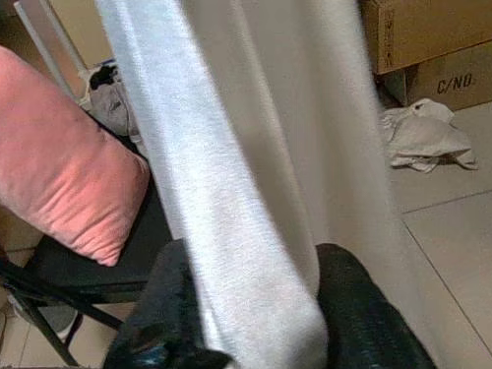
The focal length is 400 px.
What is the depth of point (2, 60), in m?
0.696
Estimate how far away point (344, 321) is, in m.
0.058
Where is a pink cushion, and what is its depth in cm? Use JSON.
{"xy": [7, 133], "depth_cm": 64.5}
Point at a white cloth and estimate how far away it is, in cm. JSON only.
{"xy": [420, 135], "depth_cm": 113.3}
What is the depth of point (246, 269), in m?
0.060
